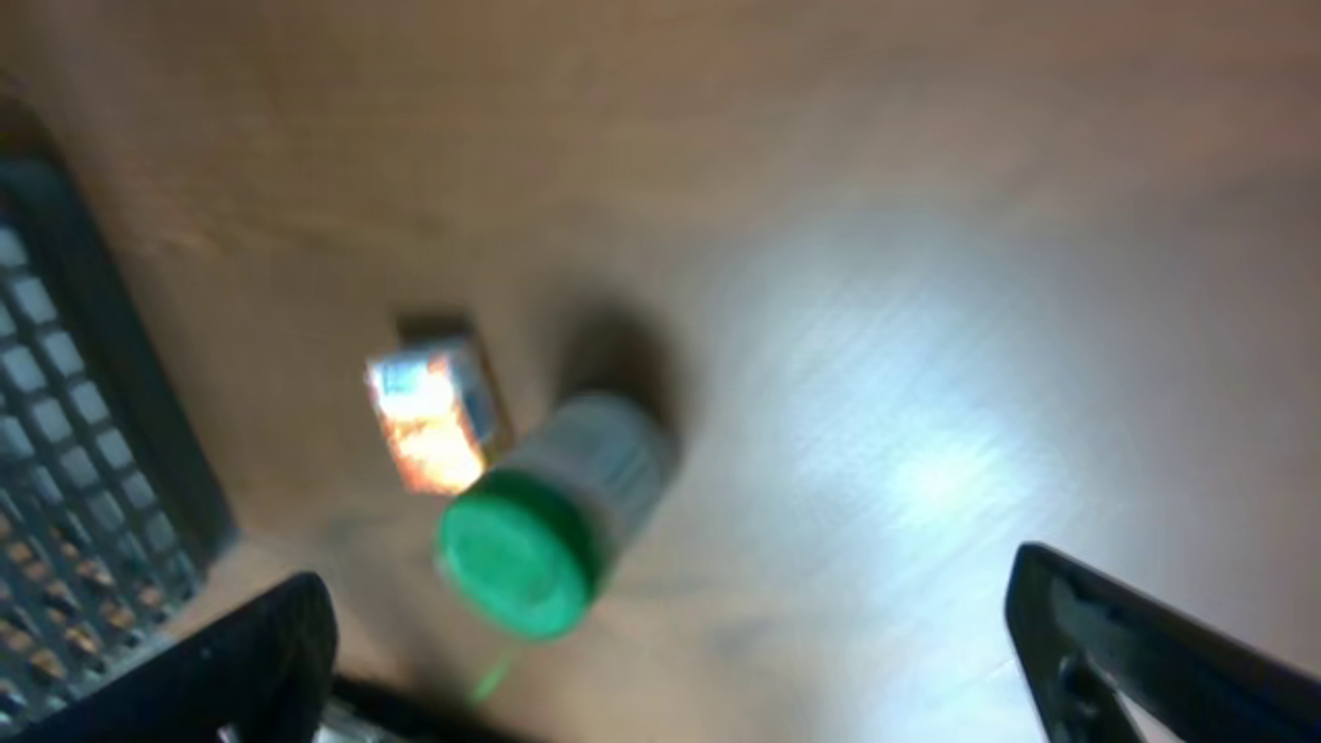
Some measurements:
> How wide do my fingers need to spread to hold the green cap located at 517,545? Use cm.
Best guess: 6 centimeters.
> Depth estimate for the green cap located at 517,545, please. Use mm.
Approximately 248 millimeters.
